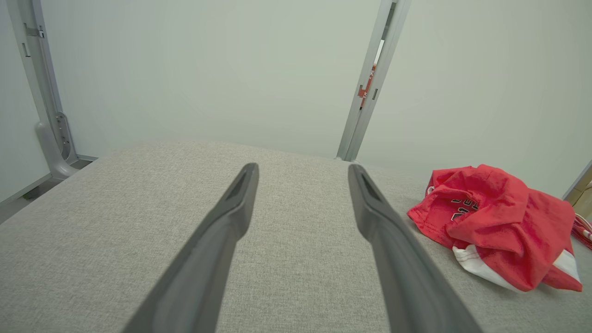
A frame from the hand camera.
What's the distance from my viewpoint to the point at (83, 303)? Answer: The camera is separated from the point at (83, 303) by 17.7 cm.
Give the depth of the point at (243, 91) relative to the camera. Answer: In camera coordinates, the point at (243, 91) has a depth of 72.5 cm.
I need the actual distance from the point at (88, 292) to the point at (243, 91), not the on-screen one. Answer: As the crow flies, the point at (88, 292) to the point at (243, 91) is 63.6 cm.
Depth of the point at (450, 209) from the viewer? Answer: The point at (450, 209) is at a depth of 32.0 cm.
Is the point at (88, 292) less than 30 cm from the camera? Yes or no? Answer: Yes.
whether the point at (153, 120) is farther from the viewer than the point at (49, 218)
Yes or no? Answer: Yes.
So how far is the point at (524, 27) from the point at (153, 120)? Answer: The direct distance between the point at (524, 27) and the point at (153, 120) works out to 120.5 cm.
